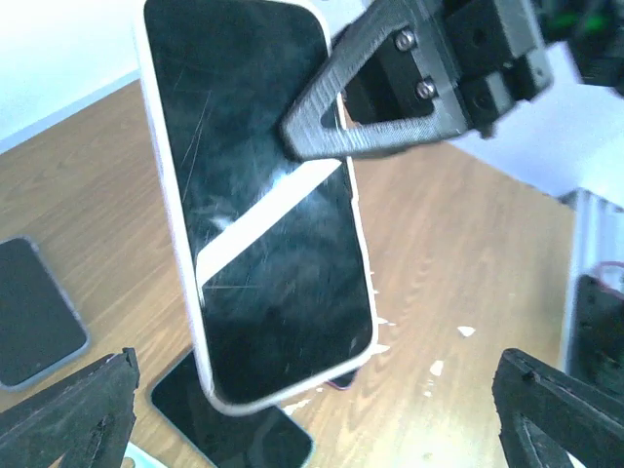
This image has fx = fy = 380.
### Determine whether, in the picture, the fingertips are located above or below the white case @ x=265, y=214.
below

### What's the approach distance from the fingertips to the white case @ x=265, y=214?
5.6 cm

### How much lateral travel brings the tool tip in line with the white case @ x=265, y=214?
left 1.7 cm

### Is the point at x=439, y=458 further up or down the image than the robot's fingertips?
down

